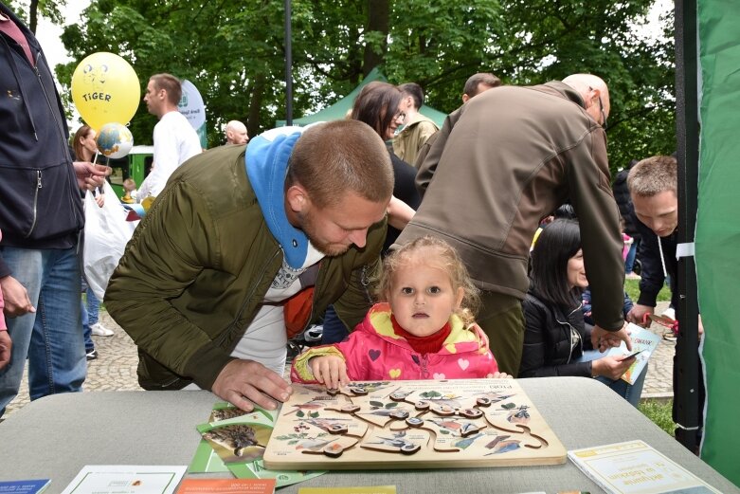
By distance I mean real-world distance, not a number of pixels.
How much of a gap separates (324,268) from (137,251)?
19.5 inches

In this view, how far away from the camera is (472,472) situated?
3.68ft

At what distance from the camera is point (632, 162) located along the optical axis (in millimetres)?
4898

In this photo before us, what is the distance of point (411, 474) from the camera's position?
1118mm

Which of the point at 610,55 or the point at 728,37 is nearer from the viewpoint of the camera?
the point at 728,37

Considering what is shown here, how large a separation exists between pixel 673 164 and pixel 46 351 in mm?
2651

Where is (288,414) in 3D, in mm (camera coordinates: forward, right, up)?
(1347, -165, -339)

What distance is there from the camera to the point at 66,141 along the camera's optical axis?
100 inches

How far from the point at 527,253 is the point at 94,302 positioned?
4471mm

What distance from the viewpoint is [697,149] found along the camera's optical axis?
1594 mm

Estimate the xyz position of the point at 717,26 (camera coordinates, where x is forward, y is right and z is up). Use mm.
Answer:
(1509, 787, 500)

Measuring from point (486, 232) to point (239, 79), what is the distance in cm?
1383

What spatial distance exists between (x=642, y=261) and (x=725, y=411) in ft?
6.18

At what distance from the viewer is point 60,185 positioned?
2.38m

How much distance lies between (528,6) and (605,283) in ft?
44.7

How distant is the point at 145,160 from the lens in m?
15.5

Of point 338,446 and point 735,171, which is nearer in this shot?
point 338,446

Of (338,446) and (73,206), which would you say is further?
(73,206)

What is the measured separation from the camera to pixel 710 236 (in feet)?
5.16

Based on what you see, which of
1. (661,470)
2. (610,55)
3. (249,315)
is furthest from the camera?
(610,55)

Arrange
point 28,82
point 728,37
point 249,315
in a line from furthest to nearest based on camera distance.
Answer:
1. point 28,82
2. point 249,315
3. point 728,37

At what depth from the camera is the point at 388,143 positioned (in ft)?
12.1

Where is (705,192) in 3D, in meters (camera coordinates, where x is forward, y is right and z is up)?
(1.58, 0.79, 0.13)
